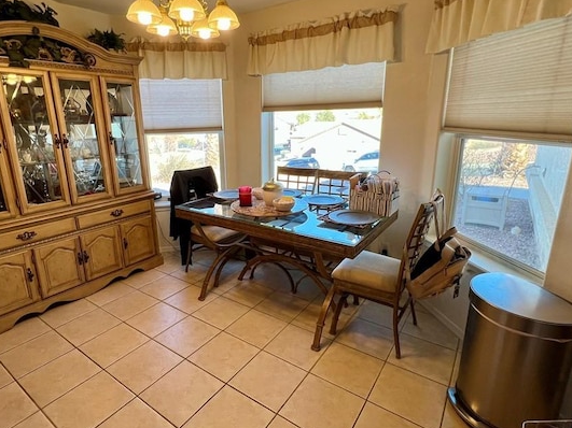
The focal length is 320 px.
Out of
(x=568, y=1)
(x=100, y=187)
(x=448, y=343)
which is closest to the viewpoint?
(x=568, y=1)

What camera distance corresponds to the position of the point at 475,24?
1858 mm

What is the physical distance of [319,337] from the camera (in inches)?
82.0

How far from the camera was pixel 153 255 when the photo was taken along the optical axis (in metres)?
3.13

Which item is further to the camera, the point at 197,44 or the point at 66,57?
the point at 197,44

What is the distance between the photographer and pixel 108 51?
8.04 feet

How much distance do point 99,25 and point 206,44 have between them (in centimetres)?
101

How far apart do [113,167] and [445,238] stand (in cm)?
256

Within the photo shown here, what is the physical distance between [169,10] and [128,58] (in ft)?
4.49

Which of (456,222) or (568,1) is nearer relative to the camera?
(568,1)

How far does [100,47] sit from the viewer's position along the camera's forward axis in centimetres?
240

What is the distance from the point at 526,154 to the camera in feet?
6.29

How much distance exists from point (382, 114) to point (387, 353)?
1.80m

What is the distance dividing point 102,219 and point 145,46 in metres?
1.71

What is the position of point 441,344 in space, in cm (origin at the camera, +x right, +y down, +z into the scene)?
(100, 84, 218)

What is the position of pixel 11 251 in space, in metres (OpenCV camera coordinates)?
(-1.90, 0.26, 2.10)

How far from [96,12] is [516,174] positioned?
363 centimetres

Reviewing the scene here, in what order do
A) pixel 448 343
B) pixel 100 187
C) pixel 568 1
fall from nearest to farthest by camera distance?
pixel 568 1
pixel 448 343
pixel 100 187

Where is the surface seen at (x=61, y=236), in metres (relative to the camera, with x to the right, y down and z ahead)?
(-1.74, 0.17, 2.37)

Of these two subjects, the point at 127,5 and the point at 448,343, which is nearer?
the point at 448,343

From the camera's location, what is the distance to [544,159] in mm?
1823

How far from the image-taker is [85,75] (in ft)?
7.77

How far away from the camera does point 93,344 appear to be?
208 centimetres
